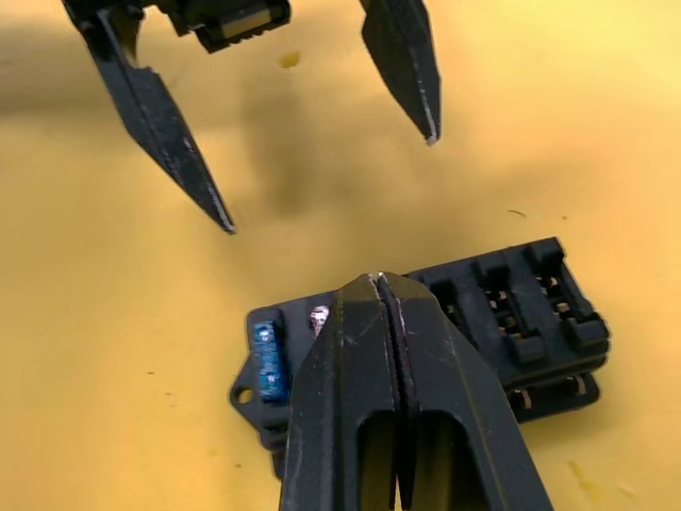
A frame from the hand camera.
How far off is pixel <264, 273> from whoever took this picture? About 14.7 centimetres
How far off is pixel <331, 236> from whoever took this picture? About 15.2 centimetres
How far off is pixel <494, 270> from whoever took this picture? About 11.5 centimetres
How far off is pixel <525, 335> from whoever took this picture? About 10.6 centimetres
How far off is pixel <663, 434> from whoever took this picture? About 11.3 centimetres
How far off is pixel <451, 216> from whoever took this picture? About 15.3 centimetres
